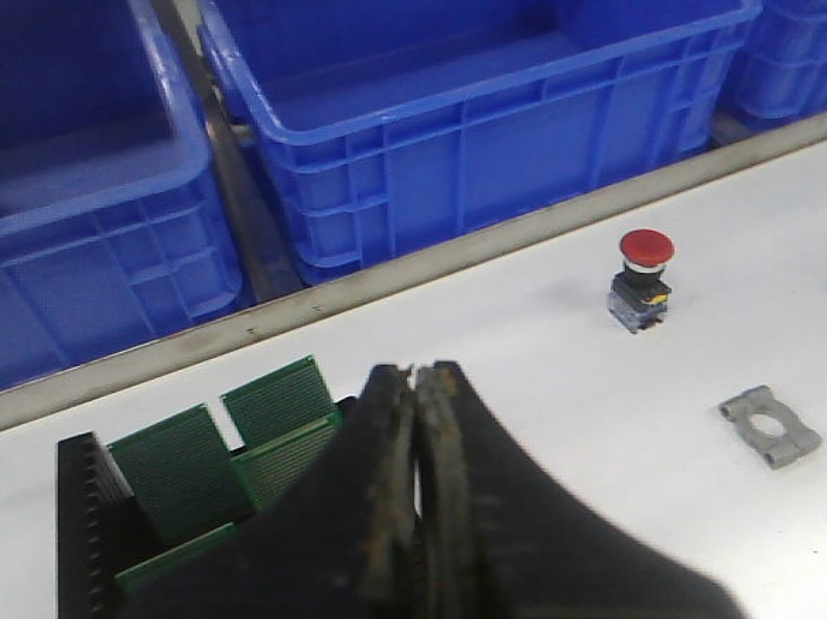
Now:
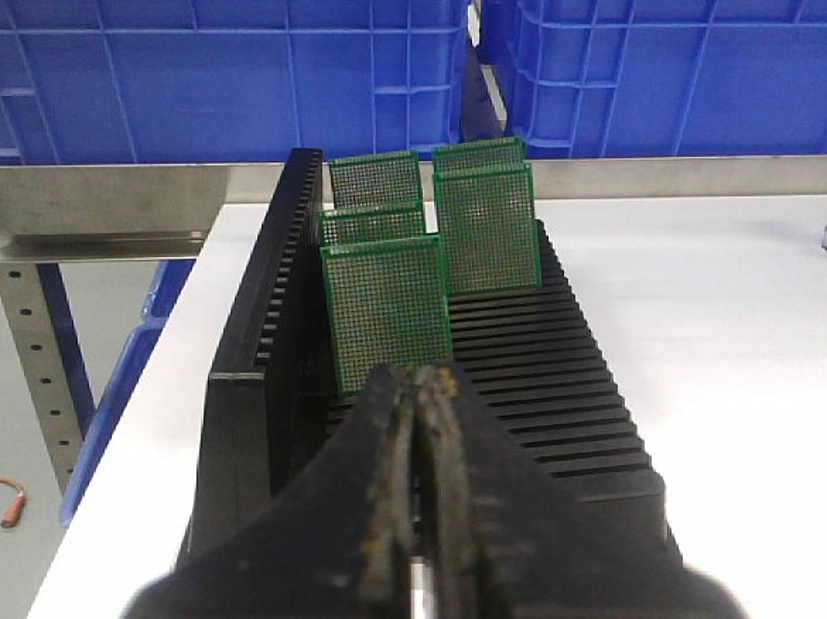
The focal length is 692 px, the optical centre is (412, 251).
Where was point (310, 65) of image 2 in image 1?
[40, 282]
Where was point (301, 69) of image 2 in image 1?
[31, 289]
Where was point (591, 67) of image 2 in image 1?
[359, 188]
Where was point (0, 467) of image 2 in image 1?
out of view
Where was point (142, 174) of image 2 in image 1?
out of view
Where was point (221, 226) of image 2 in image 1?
[2, 479]
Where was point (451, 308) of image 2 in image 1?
hidden
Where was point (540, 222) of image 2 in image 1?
[351, 397]
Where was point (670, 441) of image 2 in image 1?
out of view
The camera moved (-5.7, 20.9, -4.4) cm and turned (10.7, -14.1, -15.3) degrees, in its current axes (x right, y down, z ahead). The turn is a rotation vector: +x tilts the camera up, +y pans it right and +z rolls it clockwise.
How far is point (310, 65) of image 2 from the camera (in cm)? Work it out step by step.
Match in image 1: (40, 282)
Lens distortion: small
Without the rotation = (40, 282) rotated by (-10.7, 14.1, 15.3) degrees = (221, 333)
Parallax in y = 333 − 65 = 268 px
Pixels from centre = 333 − 251 = 82 px
Depth = (focal length × move down − pixels from centre × move ahead) ÷ parallax = (692 × 20.9 − 82 × (-4.4)) ÷ 268 = (14462.8 − (-360.8)) ÷ 268 = 14823.6 ÷ 268 = 55.3 cm
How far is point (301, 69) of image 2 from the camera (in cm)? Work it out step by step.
Match in image 1: (31, 289)
Lens distortion: small
Without the rotation = (31, 289) rotated by (-10.7, 14.1, 15.3) degrees = (212, 337)
Parallax in y = 337 − 69 = 268 px
Pixels from centre = 337 − 251 = 86 px
Depth = (focal length × move down − pixels from centre × move ahead) ÷ parallax = (692 × 20.9 − 86 × (-4.4)) ÷ 268 = (14462.8 − (-378.4)) ÷ 268 = 14841.2 ÷ 268 = 55.4 cm
